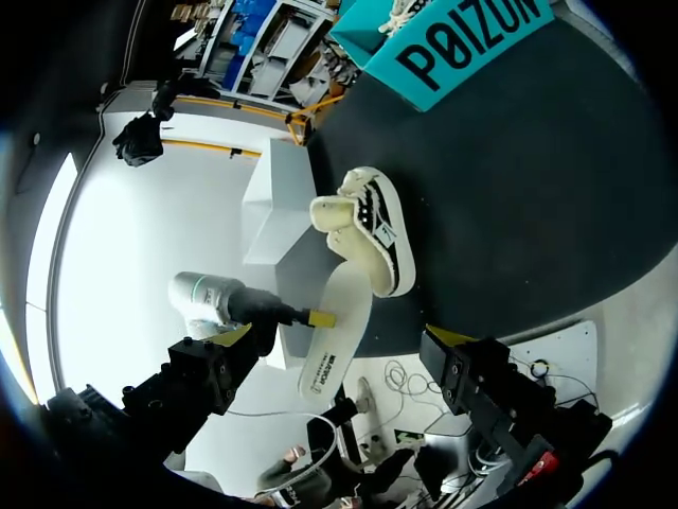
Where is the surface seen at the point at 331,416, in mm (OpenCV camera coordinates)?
(-62, 1127, 1233)

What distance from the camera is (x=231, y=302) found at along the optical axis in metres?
0.357

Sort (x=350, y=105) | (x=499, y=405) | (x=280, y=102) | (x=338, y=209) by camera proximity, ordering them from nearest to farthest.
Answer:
(x=499, y=405)
(x=338, y=209)
(x=350, y=105)
(x=280, y=102)

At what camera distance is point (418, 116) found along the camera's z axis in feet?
1.145

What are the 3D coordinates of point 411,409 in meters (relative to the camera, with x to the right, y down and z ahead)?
(0.463, 1.025, 1.132)

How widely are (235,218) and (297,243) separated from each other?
51.93 inches

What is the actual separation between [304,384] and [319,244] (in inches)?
15.12

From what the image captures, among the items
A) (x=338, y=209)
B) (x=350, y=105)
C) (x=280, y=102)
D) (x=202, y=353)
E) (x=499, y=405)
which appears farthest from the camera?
(x=280, y=102)

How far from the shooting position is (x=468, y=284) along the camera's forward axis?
10.97 inches

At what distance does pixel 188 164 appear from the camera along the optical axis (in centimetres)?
164.0

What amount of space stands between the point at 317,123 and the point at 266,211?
1695 millimetres

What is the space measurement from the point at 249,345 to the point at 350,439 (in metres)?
2.104

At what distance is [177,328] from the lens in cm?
121.7

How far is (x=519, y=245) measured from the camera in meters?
0.219

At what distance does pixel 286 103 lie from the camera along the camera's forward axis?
7.112 feet

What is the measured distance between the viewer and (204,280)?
38.5cm

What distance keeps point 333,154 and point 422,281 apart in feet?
1.396

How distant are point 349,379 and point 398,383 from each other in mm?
540

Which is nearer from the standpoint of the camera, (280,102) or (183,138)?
(183,138)

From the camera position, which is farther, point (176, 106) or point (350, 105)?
point (176, 106)

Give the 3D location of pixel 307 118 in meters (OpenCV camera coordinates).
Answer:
(-0.366, -1.507, 2.197)

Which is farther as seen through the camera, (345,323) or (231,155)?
(231,155)

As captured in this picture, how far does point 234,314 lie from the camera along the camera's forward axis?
352mm
